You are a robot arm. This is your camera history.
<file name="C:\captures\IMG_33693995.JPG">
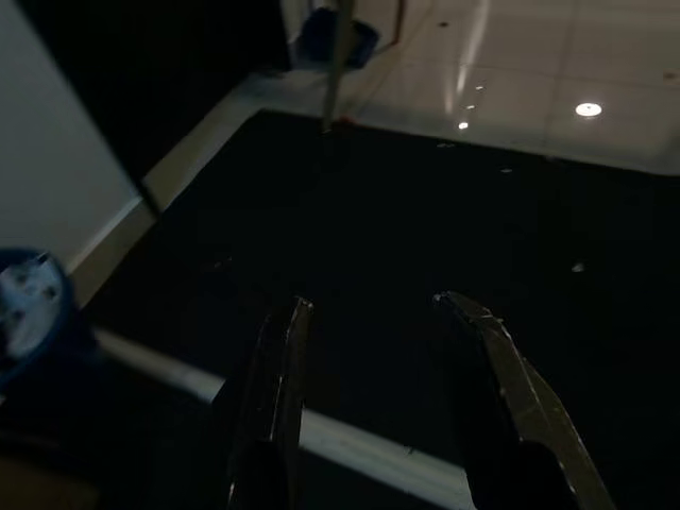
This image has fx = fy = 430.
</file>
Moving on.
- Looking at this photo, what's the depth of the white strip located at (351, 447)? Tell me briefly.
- It's 81.9 cm away.
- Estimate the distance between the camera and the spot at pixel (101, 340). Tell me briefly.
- Roughly 100.2 cm.
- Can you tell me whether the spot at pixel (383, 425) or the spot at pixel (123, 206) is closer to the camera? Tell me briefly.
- Pretty sure it's the spot at pixel (383, 425).
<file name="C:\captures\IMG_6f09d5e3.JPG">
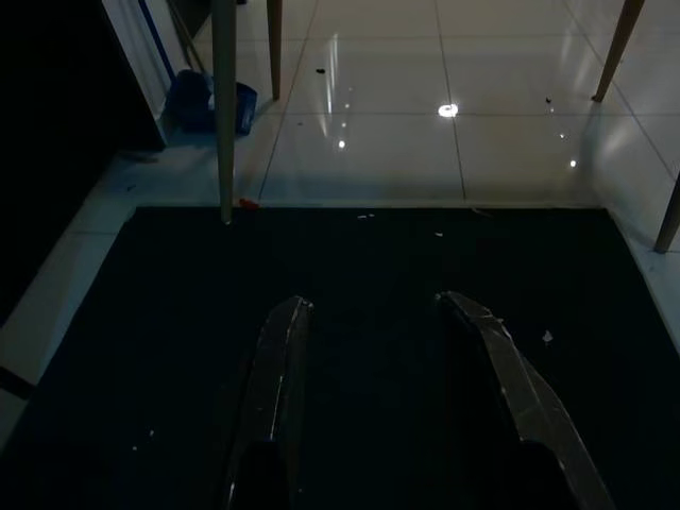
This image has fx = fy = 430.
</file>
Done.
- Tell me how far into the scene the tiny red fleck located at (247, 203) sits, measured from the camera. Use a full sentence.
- The camera is 120.4 cm from the tiny red fleck located at (247, 203).
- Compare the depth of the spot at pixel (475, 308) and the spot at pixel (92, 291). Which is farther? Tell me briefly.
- The spot at pixel (92, 291) lies farther out.
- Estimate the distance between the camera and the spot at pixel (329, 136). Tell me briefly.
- 138.7 cm or so.
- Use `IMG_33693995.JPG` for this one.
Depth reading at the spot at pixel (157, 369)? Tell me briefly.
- About 95.2 cm.
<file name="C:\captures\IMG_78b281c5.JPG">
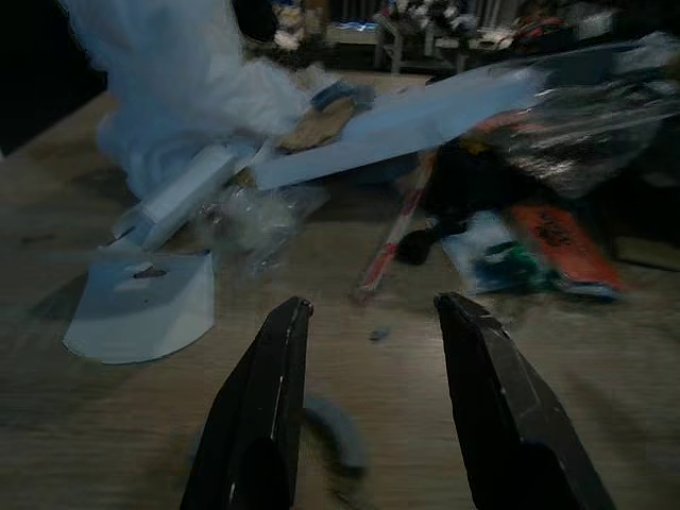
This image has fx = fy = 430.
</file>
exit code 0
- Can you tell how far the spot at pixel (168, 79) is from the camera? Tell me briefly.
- Somewhere near 26.9 cm.
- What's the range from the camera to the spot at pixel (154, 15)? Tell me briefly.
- Around 24.8 cm.
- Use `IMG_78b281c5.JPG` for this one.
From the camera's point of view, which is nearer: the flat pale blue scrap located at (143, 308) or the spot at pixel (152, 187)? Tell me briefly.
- Closer: the flat pale blue scrap located at (143, 308)
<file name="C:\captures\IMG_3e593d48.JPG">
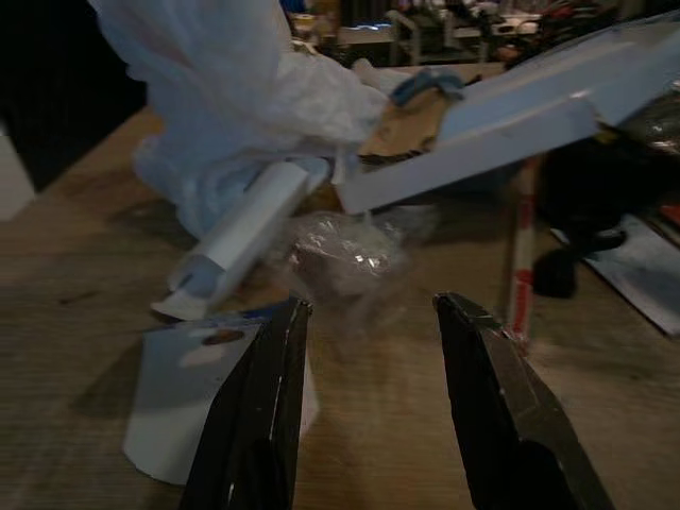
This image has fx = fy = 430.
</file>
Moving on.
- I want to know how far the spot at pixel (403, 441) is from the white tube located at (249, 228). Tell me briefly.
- About 11.3 cm apart.
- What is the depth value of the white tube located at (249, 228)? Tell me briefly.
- Estimated at 20.2 cm.
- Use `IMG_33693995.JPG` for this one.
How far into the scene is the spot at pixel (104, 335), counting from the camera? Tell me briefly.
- Roughly 101.1 cm from the viewpoint.
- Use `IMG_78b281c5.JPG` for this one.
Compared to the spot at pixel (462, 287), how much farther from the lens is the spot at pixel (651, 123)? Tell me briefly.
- Estimated 4.7 cm.
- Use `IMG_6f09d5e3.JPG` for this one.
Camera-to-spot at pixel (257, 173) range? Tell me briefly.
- Approximately 129.1 cm.
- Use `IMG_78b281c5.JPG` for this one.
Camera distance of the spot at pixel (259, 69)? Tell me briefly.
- The depth is 32.7 cm.
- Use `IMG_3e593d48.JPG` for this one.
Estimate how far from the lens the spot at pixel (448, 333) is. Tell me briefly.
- Around 10.0 cm.
